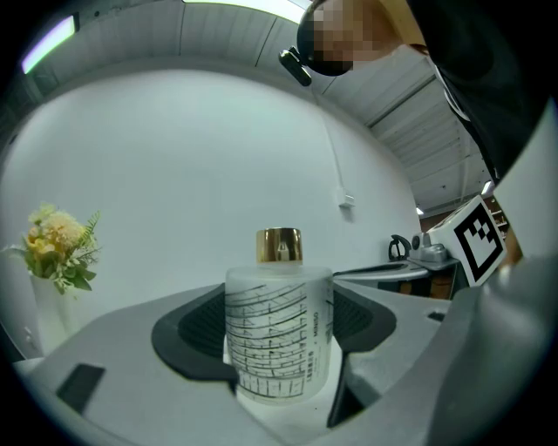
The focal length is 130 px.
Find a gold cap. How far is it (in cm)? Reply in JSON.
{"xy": [280, 244], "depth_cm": 7.7}
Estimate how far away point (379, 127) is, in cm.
117.7
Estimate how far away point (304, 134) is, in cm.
56.9
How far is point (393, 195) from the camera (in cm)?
89.7
